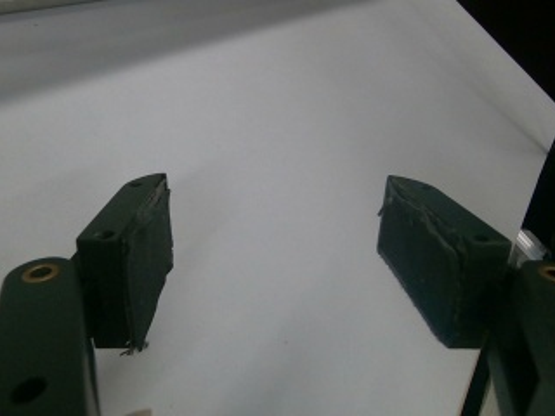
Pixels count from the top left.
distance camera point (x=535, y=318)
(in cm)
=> roughly 6.5 centimetres
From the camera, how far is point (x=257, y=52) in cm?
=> roughly 24.5 centimetres
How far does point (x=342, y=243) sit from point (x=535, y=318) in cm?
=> roughly 14.1 centimetres
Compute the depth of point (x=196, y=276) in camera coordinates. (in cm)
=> roughly 15.4 centimetres
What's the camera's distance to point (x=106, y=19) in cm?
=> roughly 19.1 centimetres
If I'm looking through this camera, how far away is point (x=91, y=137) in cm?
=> roughly 15.6 centimetres
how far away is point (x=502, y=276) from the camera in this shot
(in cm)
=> roughly 7.7 centimetres
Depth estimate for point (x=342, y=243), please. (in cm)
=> roughly 20.6 centimetres
